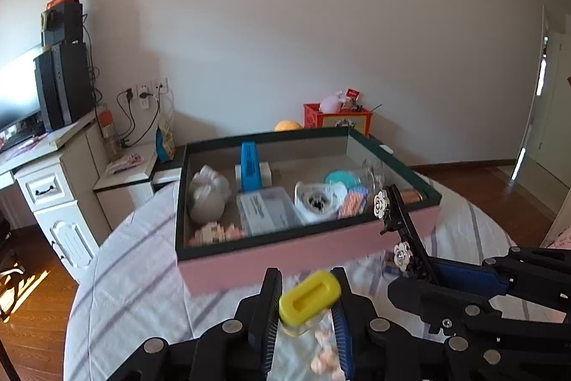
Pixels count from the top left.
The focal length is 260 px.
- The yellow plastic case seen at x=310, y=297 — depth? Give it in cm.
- around 9.8 cm
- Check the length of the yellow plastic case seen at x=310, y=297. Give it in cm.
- around 2.8 cm
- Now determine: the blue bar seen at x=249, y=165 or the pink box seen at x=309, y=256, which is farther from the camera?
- the blue bar
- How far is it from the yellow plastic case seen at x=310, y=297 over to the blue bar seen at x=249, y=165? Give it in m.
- around 0.271 m
